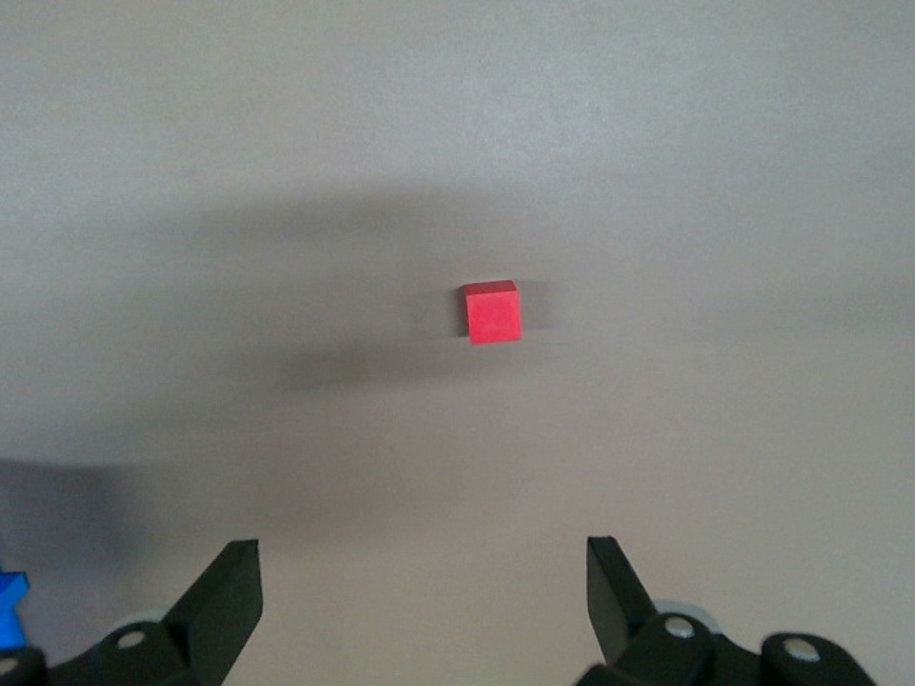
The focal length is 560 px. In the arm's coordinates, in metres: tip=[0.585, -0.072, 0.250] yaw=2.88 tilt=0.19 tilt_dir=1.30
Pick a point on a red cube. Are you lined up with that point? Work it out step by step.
Red cube: pixel (493, 303)
Going straight down, the gripper lands at: (442, 320)
Error right in the picture ≈ 0.036 m
Error up in the picture ≈ 0.020 m
Picture right, in the arm's axes = (cos(yaw), sin(yaw)) = (cos(2.88), sin(2.88)) = (-0.966, 0.259)
Picture up, in the arm's axes = (-sin(yaw), cos(yaw)) = (-0.259, -0.966)
Move = error right · picture right + error up · picture up = 0.036 · (-0.966, 0.259) + 0.020 · (-0.259, -0.966) = (-0.040, -0.010) m
Target = tip + move = (0.585, -0.072) + (-0.040, -0.010) = (0.545, -0.082) m
Distance to move = √((-0.040)² + (-0.010)²) = 0.041 m
Lined up (within 0.02 m)? 0.041 ≥ 0.02, so no
